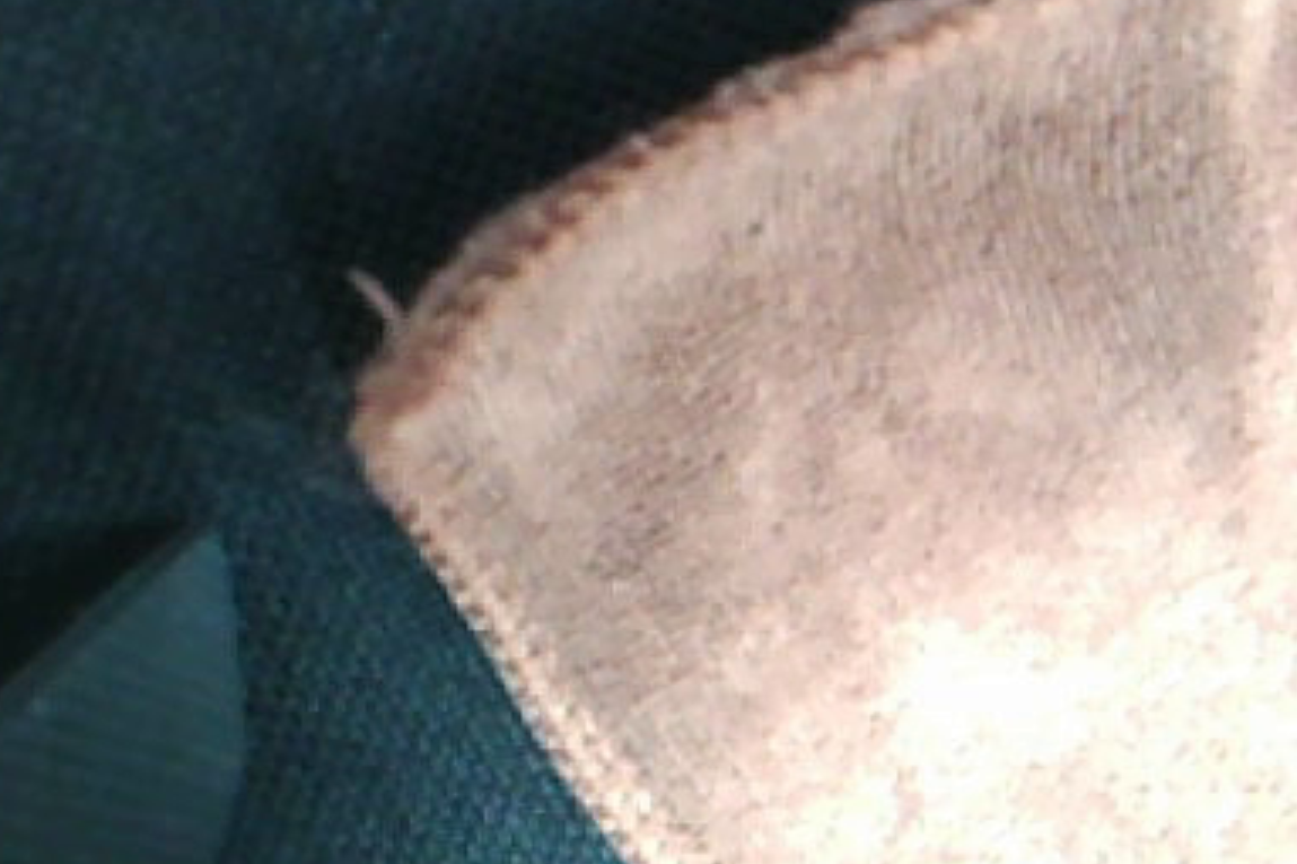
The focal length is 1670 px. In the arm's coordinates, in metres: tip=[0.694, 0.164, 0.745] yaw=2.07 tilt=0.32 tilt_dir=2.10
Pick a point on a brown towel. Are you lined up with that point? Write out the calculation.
Brown towel: pixel (909, 465)
Going straight down, the gripper lands at: (770, 578)
Error right in the picture: about 0.012 m
Error up in the picture: about 0.006 m
Picture right, in the arm's axes = (cos(yaw), sin(yaw)) = (cos(2.07), sin(2.07)) = (-0.479, 0.878)
Picture up, in the arm's axes = (-sin(yaw), cos(yaw)) = (-0.878, -0.479)
Move = error right * picture right + error up * picture up = 0.012 * (-0.479, 0.878) + 0.006 * (-0.878, -0.479) = (-0.011, 0.008) m
Target = tip + move = (0.694, 0.164) + (-0.011, 0.008) = (0.683, 0.172) m
Length of the move = sqrt((-0.011)^2 + 0.008^2) = 0.014 m
Lined up (within 0.02 m)? 0.014 < 0.02, so yes
